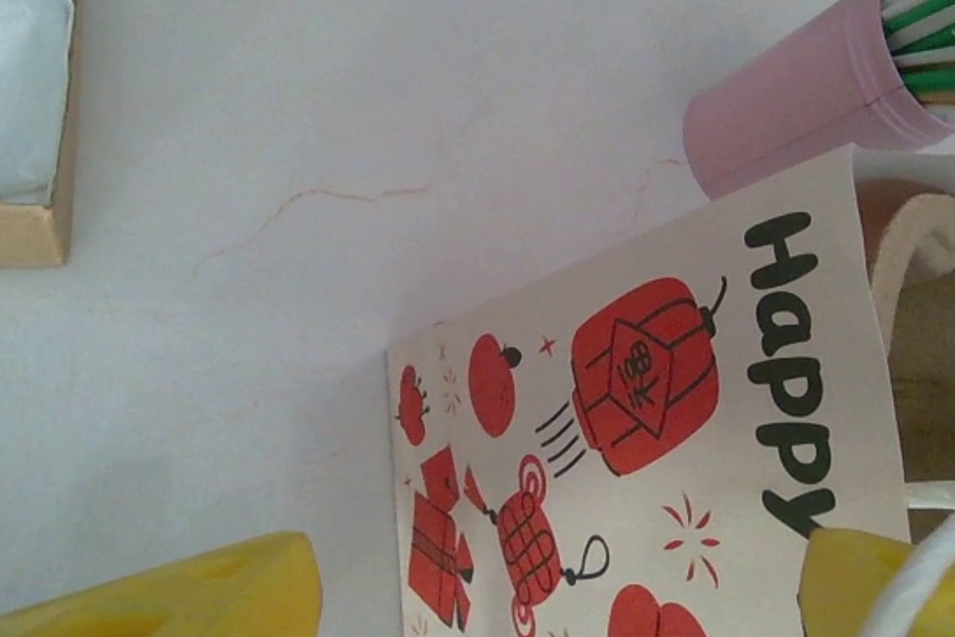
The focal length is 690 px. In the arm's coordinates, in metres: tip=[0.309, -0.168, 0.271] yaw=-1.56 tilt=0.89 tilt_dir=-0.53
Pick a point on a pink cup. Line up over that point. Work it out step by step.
Pink cup: at (803, 90)
Where the gripper would land: (252, 527)
Offset right in the picture ≈ 0.262 m
Offset up in the picture ≈ 0.242 m
Picture right, in the arm's axes = (cos(yaw), sin(yaw)) = (cos(-1.56), sin(-1.56)) = (0.011, -1.000)
Picture up, in the arm's axes = (-sin(yaw), cos(yaw)) = (1.000, 0.011)
Move = offset right × picture right + offset up × picture up = 0.262 × (0.011, -1.000) + 0.242 × (1.000, 0.011) = (0.245, -0.259) m
Target = tip + move = (0.309, -0.168) + (0.245, -0.259) = (0.554, -0.427) m
Distance to move = √(0.245² + (-0.259)²) = 0.357 m
Lined up before moving (within 0.02 m)? 0.357 ≥ 0.02, so no
